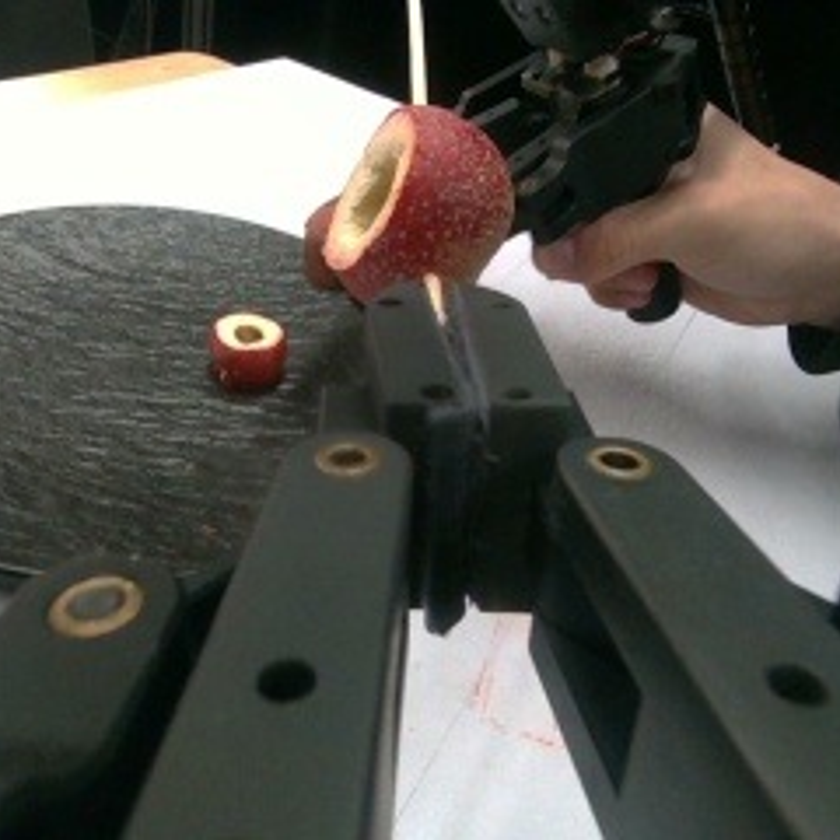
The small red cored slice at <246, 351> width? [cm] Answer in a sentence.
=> A gripper closing on the small red cored slice at <246, 351> needs an opening of about 2.6 cm.
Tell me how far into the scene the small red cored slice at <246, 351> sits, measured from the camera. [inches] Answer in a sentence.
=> From where the picture was taken, the small red cored slice at <246, 351> is about 10.5 in away.
